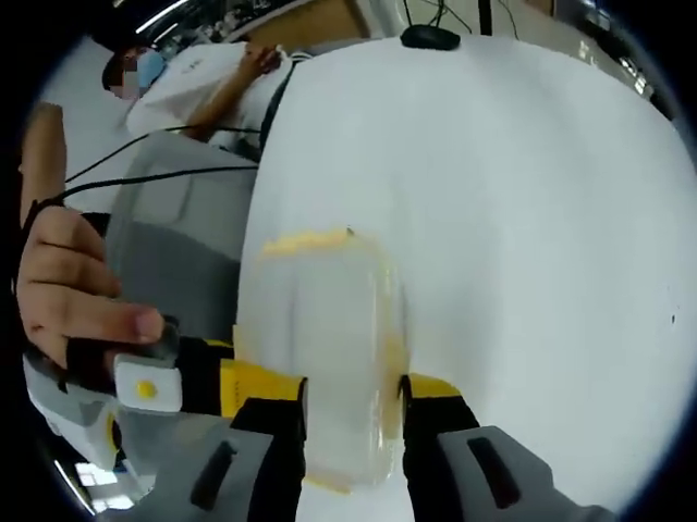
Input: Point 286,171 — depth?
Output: Approximately 25.4cm
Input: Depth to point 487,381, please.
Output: Approximately 14.7cm
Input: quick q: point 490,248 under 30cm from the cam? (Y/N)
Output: Y
